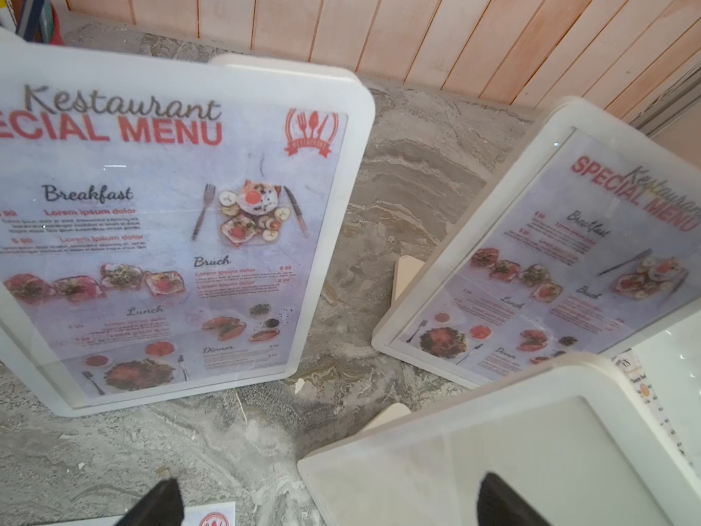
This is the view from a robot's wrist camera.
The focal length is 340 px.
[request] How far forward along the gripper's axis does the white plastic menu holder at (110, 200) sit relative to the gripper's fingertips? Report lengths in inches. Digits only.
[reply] 2.6
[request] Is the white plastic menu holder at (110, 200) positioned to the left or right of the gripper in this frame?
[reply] left
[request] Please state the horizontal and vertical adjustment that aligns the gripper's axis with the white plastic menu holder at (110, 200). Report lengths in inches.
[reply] left 3.2, then up 2.4
